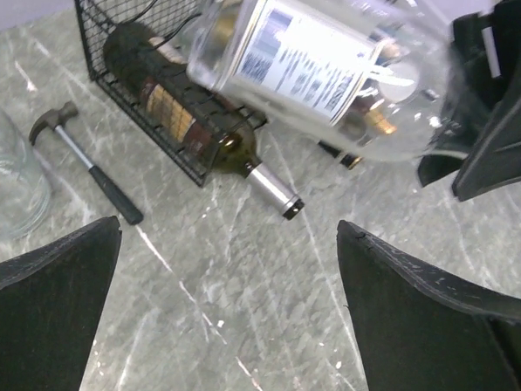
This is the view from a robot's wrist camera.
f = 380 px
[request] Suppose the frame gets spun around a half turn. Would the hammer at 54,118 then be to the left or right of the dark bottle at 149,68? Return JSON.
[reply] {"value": "right"}
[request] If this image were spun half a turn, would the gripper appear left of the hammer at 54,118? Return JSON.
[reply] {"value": "yes"}
